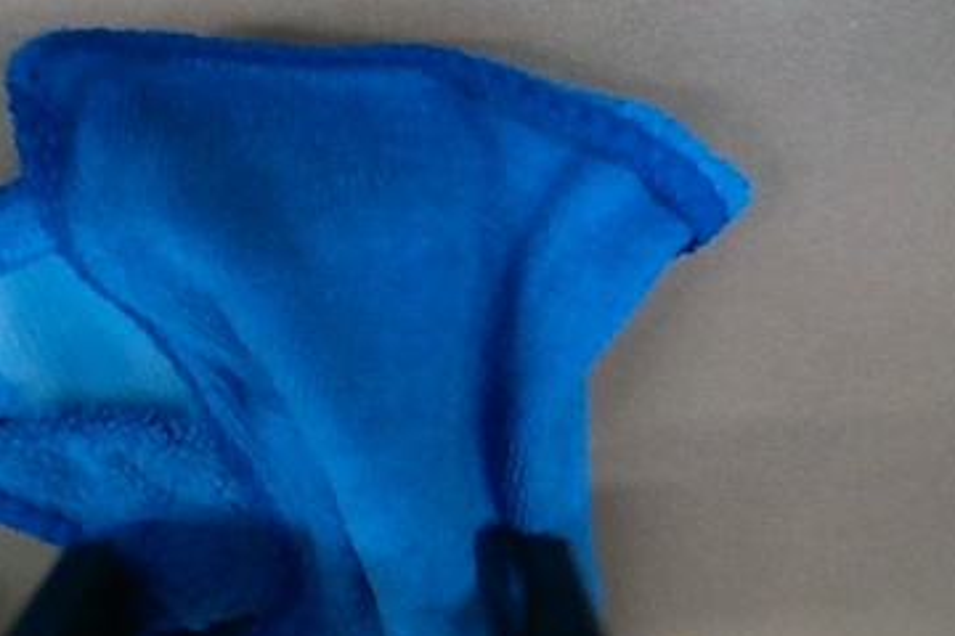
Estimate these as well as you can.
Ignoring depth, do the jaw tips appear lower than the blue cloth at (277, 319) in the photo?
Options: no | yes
yes
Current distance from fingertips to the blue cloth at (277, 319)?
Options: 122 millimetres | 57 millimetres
57 millimetres
